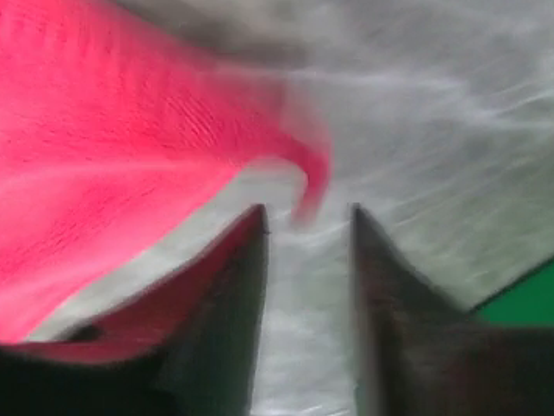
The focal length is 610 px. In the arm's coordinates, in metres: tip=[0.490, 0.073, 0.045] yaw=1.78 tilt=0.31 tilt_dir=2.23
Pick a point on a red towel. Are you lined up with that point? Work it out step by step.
Red towel: at (16, 137)
Spot straight below the gripper: (283, 149)
Offset right in the picture ≈ -0.062 m
Offset up in the picture ≈ 0.021 m
Picture right, in the arm's axes = (cos(yaw), sin(yaw)) = (cos(1.78), sin(1.78)) = (-0.208, 0.978)
Picture up, in the arm's axes = (-sin(yaw), cos(yaw)) = (-0.978, -0.208)
Move = offset right · picture right + offset up · picture up = -0.062 · (-0.208, 0.978) + 0.021 · (-0.978, -0.208) = (-0.008, -0.065) m
Goal = tip + move = (0.490, 0.073) + (-0.008, -0.065) = (0.482, 0.008) m
Distance to move = √((-0.008)² + (-0.065)²) = 0.065 m
Lined up (within 0.02 m)? 0.065 ≥ 0.02, so no
